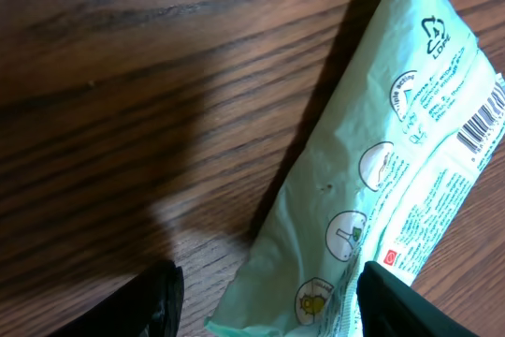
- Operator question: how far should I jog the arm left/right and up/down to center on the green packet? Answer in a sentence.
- The offset is 4.6 centimeters to the right and 4.7 centimeters up.
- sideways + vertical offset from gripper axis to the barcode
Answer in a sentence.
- The move is 7.4 centimeters to the right and 3.7 centimeters up.
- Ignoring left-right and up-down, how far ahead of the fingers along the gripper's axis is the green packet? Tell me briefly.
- Estimated 1.7 centimeters.
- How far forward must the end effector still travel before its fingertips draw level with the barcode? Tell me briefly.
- That'd be 3.0 centimeters.
